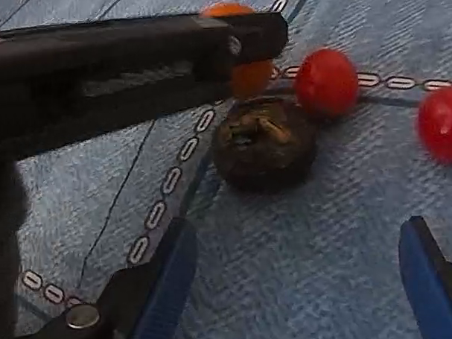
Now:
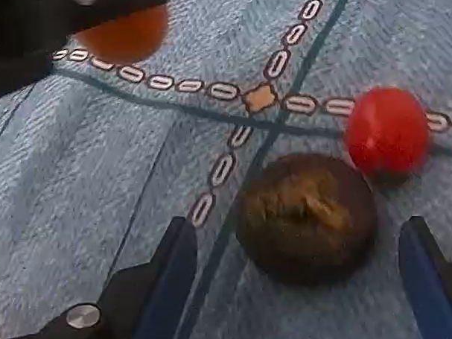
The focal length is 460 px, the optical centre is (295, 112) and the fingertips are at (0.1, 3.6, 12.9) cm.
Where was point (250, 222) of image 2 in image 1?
[221, 146]
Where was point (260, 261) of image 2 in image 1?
[229, 178]
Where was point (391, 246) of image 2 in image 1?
[329, 168]
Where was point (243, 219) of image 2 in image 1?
[217, 148]
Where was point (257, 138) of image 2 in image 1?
[232, 98]
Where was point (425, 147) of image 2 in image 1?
[357, 94]
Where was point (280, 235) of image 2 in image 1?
[241, 152]
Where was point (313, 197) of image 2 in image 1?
[265, 119]
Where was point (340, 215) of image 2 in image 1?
[285, 133]
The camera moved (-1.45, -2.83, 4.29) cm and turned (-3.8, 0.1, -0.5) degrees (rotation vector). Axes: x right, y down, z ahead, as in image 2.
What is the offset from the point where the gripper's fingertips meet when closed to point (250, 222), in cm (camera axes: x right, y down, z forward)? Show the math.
In image 1: (221, 146)
Lens distortion: small
With the camera's turn undone = (221, 146) rotated by (3.8, -0.1, 0.5) degrees = (220, 115)
Shift in y = 115 - 222 = -107 px
Pixels from centre = 115 - 112 = 3 px
Depth = (focal length * move down - pixels from centre * move ahead) / shift = (460 * (-2.83) - 3 * 4.29) / (-107) = (-1301.8 - 12.87) / (-107) = -1314.67 / (-107) = 12.3 cm
Right of the camera = (x - centre x) * depth / focal length = (250 - 295) * 12.3 / 460 = -1.2 cm
Down from the camera = (y - centre y) * depth / focal length = (222 - 112) * 12.3 / 460 = 2.9 cm
Offset = (right, down, depth) - fingertips = (-1.2, 2.9, 12.3) - (0.1, 3.6, 12.9) = (-1.3, -0.7, -0.6) cm
Between the fingers? yes
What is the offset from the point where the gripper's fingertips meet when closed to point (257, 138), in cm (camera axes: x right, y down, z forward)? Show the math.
In image 1: (232, 98)
Lens distortion: small
With the camera's turn undone = (232, 98) rotated by (3.8, -0.1, 0.5) degrees = (231, 67)
Shift in y = 67 - 138 = -71 px
Pixels from centre = 67 - 112 = -45 px
Depth = (focal length * move down - pixels from centre * move ahead) / shift = (460 * (-2.83) - (-45) * 4.29) / (-71) = (-1301.8 - (-193.05)) / (-71) = -1108.75 / (-71) = 15.6 cm
Right of the camera = (x - centre x) * depth / focal length = (257 - 295) * 15.6 / 460 = -1.3 cm
Down from the camera = (y - centre y) * depth / focal length = (138 - 112) * 15.6 / 460 = 0.9 cm
Offset = (right, down, depth) - fingertips = (-1.3, 0.9, 15.6) - (0.1, 3.6, 12.9) = (-1.4, -2.7, 2.7) cm
Between the fingers? no
